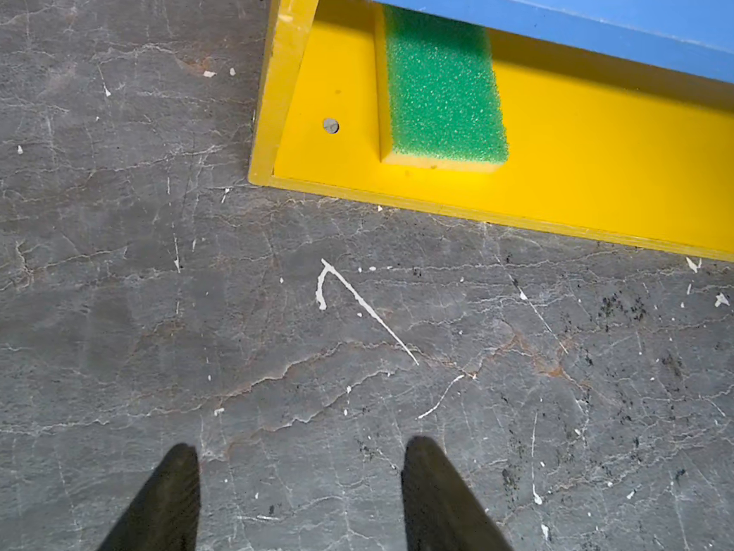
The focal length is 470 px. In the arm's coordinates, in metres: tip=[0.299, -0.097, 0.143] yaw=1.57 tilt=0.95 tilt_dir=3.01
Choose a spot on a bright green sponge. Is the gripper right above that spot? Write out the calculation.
Bright green sponge: pixel (442, 127)
Where the gripper would land: (245, 471)
Offset right in the picture ≈ 0.098 m
Offset up in the picture ≈ 0.157 m
Picture right, in the arm's axes = (cos(yaw), sin(yaw)) = (cos(1.57), sin(1.57)) = (0.001, 1.000)
Picture up, in the arm's axes = (-sin(yaw), cos(yaw)) = (-1.000, 0.001)
Move = offset right * picture right + offset up * picture up = 0.098 * (0.001, 1.000) + 0.157 * (-1.000, 0.001) = (-0.157, 0.098) m
New position = tip + move = (0.299, -0.097) + (-0.157, 0.098) = (0.142, 0.001) m
Distance to move = sqrt((-0.157)^2 + 0.098^2) = 0.185 m
Lined up (within 0.02 m)? 0.185 >= 0.02, so no
